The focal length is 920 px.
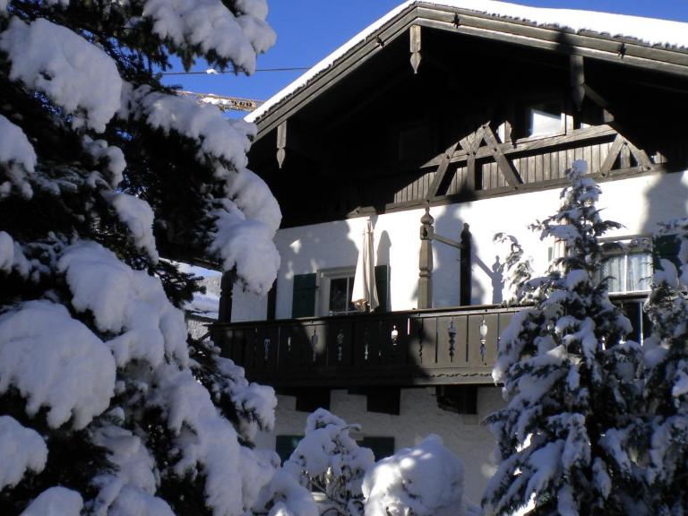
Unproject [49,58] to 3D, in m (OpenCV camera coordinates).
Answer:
(-1.67, -1.13, 5.27)

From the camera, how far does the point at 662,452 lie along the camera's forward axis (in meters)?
8.07

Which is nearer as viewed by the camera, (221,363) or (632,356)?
(221,363)

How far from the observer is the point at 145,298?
5406 mm

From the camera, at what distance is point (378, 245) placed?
1523 cm

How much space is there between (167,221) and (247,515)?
6.87 ft

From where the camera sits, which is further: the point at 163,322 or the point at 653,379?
the point at 653,379

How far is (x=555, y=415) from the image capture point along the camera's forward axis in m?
8.76

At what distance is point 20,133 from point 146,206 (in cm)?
96

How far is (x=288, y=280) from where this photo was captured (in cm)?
1621

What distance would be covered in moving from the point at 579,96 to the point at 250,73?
6.94m

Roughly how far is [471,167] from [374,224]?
198cm

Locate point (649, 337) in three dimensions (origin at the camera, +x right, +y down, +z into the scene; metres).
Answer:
(3.01, 0.78, 9.02)

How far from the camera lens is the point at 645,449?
818cm

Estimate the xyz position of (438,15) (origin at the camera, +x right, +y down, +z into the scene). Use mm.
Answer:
(1427, -3657, 13893)

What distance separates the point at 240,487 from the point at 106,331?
1.31 meters

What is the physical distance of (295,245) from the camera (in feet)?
53.5

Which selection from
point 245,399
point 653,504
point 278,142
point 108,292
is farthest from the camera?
point 278,142

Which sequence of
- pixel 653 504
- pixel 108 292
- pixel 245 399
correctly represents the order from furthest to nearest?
pixel 653 504
pixel 245 399
pixel 108 292

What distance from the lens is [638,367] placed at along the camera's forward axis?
8.90 m

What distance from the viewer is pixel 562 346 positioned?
8.82 metres

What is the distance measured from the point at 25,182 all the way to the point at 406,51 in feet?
34.4
